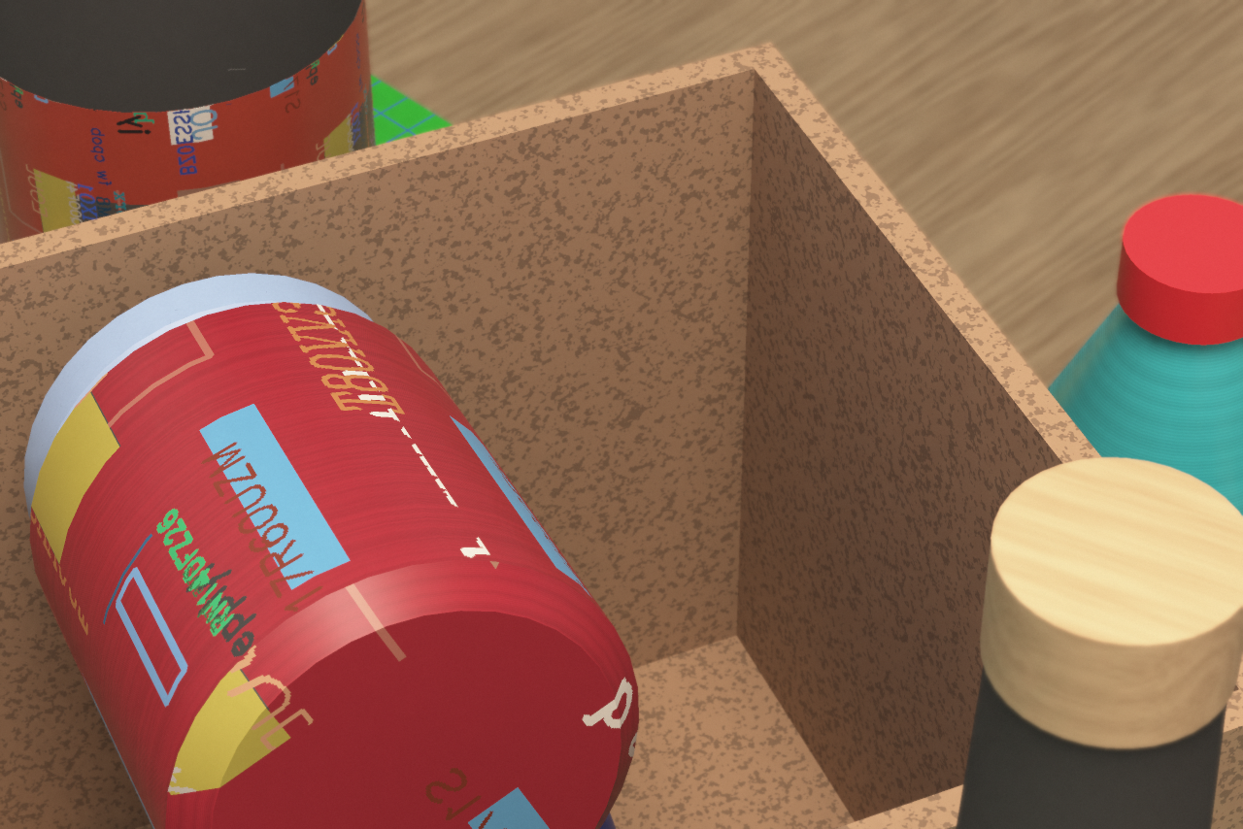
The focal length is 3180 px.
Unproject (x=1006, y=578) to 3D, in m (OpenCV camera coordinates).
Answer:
(0.043, 0.018, 0.356)

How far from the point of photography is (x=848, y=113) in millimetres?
1964

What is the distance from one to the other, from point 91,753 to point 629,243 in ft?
0.537

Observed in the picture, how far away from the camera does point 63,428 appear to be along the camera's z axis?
0.584 m

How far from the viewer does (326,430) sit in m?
0.552

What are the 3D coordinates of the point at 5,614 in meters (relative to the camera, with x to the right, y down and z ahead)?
(-0.127, 0.041, 0.657)

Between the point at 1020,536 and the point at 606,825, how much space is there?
0.285m

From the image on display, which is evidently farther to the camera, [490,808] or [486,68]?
[486,68]

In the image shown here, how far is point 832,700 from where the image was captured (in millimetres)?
708

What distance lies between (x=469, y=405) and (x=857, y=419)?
0.278 ft

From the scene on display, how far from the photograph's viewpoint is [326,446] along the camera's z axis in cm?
54.8

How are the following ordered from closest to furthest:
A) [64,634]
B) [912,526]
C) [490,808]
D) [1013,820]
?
[1013,820] < [490,808] < [64,634] < [912,526]

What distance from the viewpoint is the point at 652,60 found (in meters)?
2.005

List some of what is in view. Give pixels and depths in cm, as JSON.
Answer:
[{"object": "jar", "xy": [313, 580], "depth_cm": 51.9}]

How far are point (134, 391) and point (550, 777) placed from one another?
0.105m

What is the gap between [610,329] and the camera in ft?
2.219

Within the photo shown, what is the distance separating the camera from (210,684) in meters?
0.517

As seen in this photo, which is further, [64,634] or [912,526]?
[912,526]
